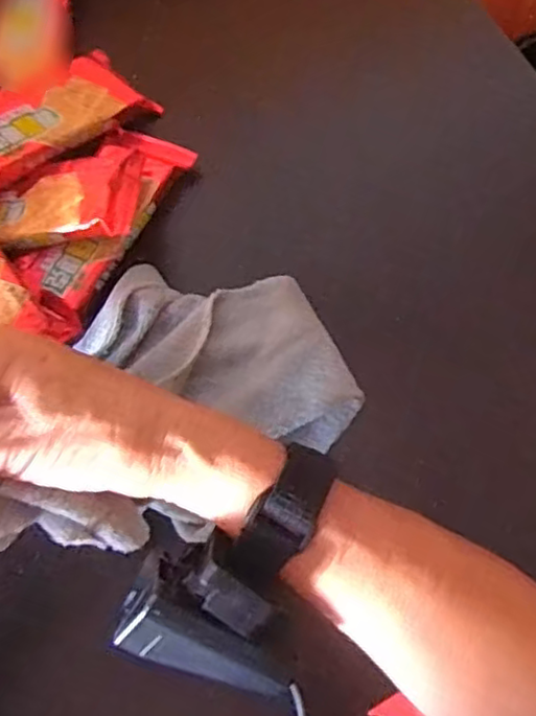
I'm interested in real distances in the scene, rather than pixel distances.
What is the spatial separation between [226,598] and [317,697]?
0.09 metres

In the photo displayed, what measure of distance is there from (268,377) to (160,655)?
0.13 meters

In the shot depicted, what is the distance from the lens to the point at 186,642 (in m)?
0.28

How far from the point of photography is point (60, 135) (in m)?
0.38

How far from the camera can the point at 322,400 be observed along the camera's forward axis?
0.35 meters

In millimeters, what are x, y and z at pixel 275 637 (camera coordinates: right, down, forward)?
(5, 105, 280)

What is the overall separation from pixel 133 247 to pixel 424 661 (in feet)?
0.85

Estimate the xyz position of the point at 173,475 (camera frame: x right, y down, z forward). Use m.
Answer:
(-0.034, 0.043, 0.274)

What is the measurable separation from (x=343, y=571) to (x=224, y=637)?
0.05m

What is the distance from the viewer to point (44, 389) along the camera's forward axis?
0.27 m

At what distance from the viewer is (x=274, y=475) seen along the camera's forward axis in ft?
0.92

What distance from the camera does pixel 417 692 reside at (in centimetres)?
29.2

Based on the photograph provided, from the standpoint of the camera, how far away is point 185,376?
348 millimetres

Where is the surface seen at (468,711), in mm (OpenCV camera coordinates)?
(82, 138, 284)

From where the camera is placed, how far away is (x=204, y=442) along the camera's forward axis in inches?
10.81

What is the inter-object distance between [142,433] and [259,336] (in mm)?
111

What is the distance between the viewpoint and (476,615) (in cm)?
27.8
